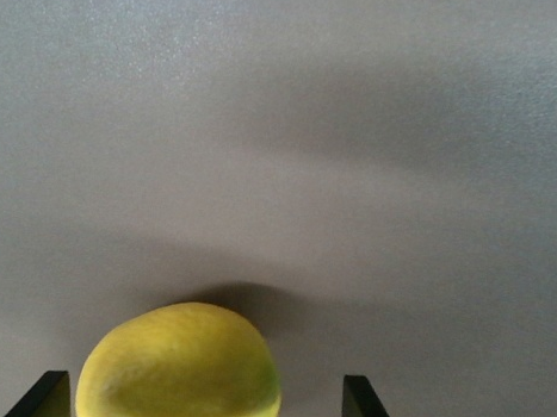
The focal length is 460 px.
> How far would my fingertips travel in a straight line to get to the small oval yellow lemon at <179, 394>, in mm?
about 22 mm
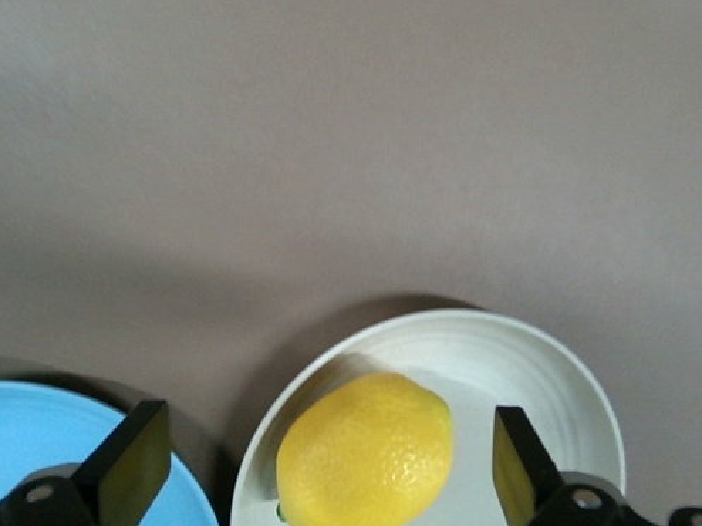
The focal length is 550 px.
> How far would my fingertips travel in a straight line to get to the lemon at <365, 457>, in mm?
about 58 mm
